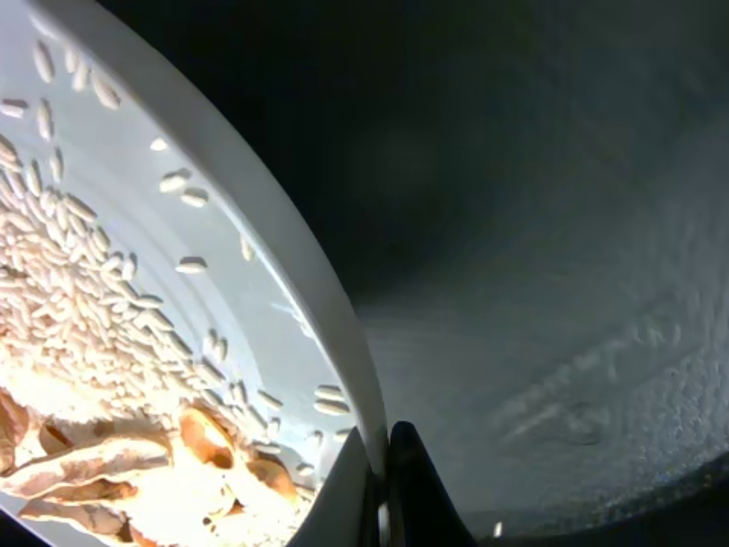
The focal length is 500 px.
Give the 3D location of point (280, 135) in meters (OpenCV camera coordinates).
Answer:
(-0.030, -0.050, 0.180)

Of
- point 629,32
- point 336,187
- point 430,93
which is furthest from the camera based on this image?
point 336,187

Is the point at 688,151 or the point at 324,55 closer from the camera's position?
the point at 688,151

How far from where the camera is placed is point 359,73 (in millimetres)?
164

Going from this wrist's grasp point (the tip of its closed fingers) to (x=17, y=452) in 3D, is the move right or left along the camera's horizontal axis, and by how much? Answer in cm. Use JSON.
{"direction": "left", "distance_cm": 10.4}

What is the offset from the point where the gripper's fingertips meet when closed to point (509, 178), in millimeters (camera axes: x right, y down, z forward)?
(44, -65, 65)

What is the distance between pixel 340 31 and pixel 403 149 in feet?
0.141

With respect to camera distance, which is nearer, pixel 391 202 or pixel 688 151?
pixel 688 151

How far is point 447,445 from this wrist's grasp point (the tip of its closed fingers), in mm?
118

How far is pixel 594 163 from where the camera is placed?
15.0 centimetres

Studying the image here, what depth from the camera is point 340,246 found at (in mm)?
187

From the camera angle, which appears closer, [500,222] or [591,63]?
[591,63]

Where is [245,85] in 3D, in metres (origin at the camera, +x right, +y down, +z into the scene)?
(-0.042, -0.067, 0.178)

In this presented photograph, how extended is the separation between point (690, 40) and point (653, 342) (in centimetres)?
9.4

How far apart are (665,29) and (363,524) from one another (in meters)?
0.149

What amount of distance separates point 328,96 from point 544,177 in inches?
3.04

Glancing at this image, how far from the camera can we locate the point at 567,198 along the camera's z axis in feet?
0.513

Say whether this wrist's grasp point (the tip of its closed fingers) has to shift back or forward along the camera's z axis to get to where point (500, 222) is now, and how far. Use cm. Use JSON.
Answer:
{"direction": "forward", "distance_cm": 7.0}

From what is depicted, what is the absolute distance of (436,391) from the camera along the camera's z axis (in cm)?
19.5

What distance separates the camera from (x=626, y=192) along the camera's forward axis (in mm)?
150

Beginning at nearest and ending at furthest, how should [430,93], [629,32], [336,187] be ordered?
1. [629,32]
2. [430,93]
3. [336,187]

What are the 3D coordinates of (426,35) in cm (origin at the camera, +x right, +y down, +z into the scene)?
(1.9, -7.5, 15.4)

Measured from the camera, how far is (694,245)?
0.149 metres

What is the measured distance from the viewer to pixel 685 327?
15.8 centimetres

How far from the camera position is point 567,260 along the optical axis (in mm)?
162

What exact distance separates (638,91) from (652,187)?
0.029m

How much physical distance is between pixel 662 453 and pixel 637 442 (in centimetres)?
1.1
